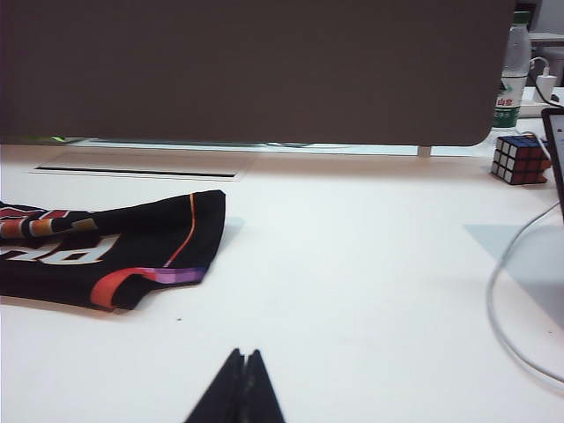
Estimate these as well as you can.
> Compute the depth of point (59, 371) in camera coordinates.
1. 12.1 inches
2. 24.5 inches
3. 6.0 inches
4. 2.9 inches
1
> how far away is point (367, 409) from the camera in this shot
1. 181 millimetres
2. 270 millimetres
2
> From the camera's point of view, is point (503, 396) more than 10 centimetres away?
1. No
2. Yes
2
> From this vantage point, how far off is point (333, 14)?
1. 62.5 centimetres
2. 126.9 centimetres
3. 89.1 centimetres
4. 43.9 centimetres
1
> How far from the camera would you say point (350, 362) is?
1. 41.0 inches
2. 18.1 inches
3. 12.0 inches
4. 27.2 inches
3
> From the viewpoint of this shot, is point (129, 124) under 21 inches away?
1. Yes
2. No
2
